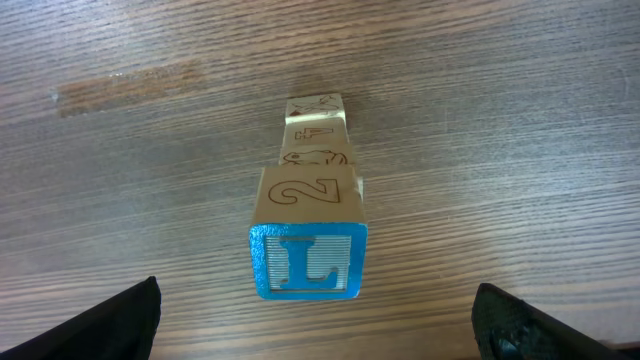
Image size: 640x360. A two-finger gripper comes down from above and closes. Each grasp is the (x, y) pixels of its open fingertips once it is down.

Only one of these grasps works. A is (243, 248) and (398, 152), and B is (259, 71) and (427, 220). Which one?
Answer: A

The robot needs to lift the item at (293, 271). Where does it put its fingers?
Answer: [[232, 202], [391, 199]]

